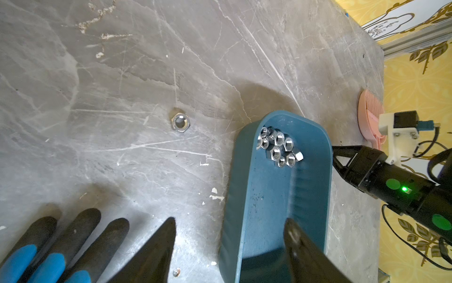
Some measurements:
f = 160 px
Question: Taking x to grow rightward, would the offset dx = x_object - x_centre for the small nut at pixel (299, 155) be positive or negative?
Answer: positive

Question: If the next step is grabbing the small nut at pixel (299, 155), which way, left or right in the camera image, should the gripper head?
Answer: right

